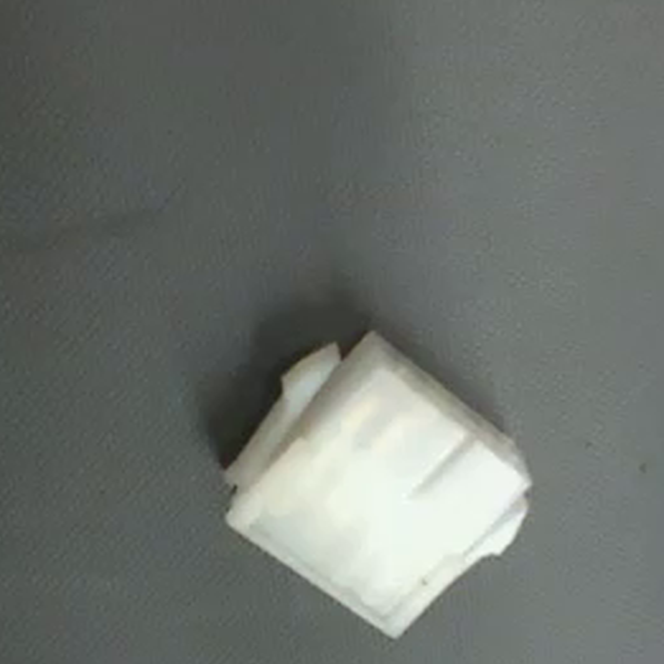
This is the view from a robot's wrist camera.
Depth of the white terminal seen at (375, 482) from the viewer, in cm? roughly 16.7cm
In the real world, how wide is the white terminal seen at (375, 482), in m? roughly 0.030m
